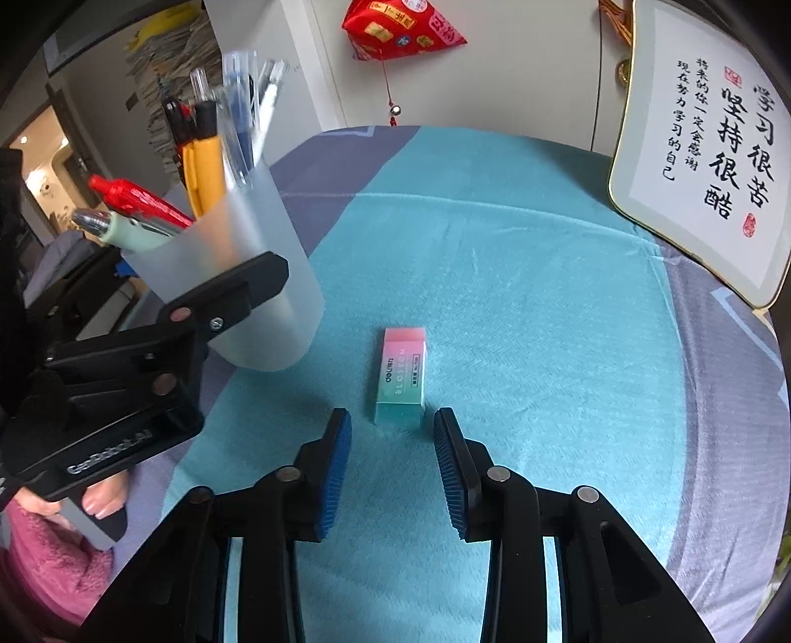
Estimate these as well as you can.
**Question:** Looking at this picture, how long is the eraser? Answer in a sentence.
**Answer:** I make the eraser about 5 centimeters.

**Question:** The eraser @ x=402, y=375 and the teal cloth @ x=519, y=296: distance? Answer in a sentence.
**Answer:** It comes to 8 centimeters.

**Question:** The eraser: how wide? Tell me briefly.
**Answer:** Around 2 centimeters, I'd say.

